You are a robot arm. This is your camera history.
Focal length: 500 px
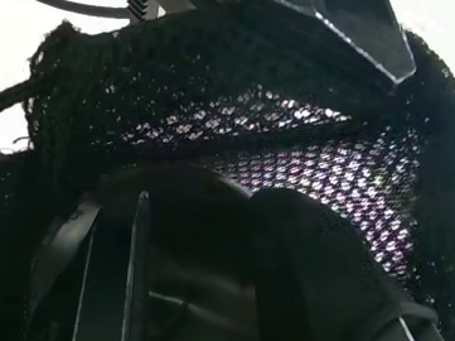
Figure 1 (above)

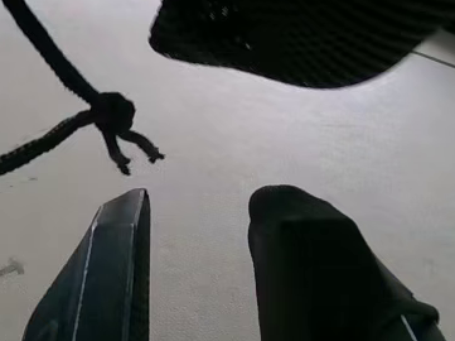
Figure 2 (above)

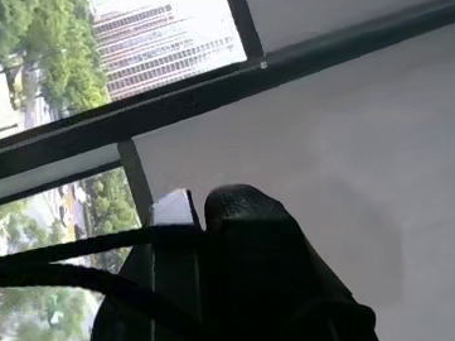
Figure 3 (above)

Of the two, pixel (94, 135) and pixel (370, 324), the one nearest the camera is pixel (370, 324).
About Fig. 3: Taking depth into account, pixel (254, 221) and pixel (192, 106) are 65 centimetres apart.
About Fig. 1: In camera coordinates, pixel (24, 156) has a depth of 9 centimetres.
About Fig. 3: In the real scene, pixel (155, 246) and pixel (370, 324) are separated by 3 centimetres, point to point.
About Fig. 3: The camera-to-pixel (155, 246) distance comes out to 7 centimetres.
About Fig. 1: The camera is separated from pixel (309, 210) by 8 centimetres.
